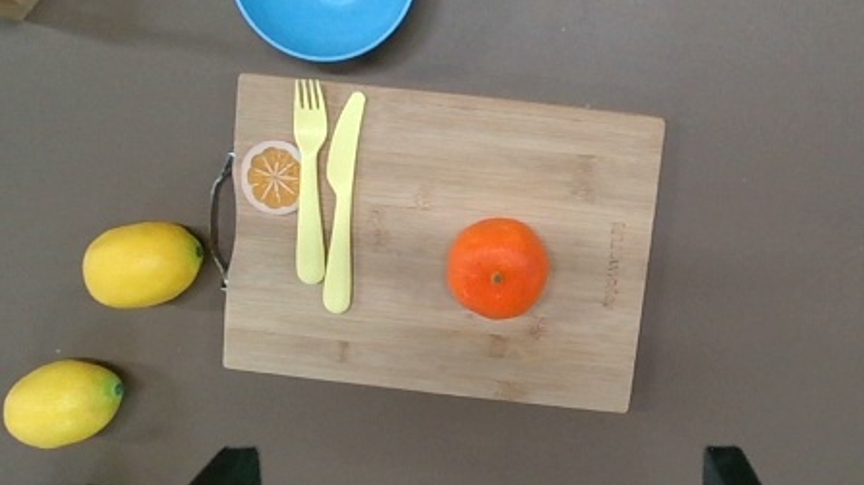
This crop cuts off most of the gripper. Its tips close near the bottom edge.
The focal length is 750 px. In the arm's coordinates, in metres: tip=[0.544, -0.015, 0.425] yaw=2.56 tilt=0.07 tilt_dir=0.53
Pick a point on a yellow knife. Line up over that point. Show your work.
Yellow knife: at (343, 151)
Spot straight below the gripper: (536, 178)
Offset right in the image ≈ -0.147 m
Offset up in the image ≈ 0.025 m
Image right, in the arm's axes = (cos(yaw), sin(yaw)) = (cos(2.56), sin(2.56)) = (-0.836, 0.549)
Image up, in the arm's axes = (-sin(yaw), cos(yaw)) = (-0.549, -0.836)
Move = offset right · image right + offset up · image up = -0.147 · (-0.836, 0.549) + 0.025 · (-0.549, -0.836) = (0.109, -0.102) m
Goal = tip + move = (0.544, -0.015) + (0.109, -0.102) = (0.653, -0.117) m
Distance to move = √(0.109² + (-0.102)²) = 0.149 m
Lined up before the move (within 0.02 m)? 0.149 ≥ 0.02, so no
